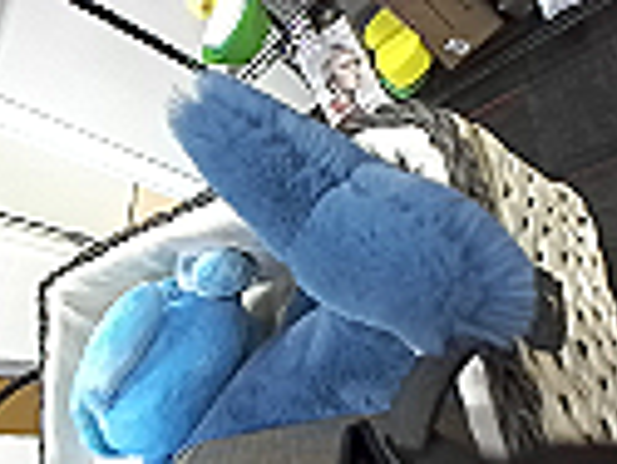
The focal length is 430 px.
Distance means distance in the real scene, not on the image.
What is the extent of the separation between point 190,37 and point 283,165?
117.8cm

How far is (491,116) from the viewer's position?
1.10 meters

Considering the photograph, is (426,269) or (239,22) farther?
(239,22)

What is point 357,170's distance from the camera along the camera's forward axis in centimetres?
12.4

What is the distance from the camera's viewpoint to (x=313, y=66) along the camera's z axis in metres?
1.14

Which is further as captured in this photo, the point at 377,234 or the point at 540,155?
the point at 540,155

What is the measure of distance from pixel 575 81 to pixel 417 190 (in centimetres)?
107.1

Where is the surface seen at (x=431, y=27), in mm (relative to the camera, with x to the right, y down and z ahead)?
(253, -420, 880)

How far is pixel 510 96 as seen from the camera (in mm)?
1074

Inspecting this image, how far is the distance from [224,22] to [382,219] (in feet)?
3.13

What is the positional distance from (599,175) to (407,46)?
480 mm

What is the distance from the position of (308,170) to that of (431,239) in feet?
0.13

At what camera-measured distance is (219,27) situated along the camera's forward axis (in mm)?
934

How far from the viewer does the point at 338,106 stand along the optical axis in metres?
1.13

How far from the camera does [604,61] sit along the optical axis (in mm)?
922

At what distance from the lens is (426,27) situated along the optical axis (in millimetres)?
879

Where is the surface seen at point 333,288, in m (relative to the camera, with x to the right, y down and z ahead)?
(0.007, 0.016, 0.121)

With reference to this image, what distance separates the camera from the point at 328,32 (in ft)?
3.56

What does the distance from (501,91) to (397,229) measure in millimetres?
1157

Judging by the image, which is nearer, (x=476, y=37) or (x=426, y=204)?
(x=426, y=204)

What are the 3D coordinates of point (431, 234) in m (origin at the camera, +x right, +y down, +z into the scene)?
(0.031, 0.001, 0.108)
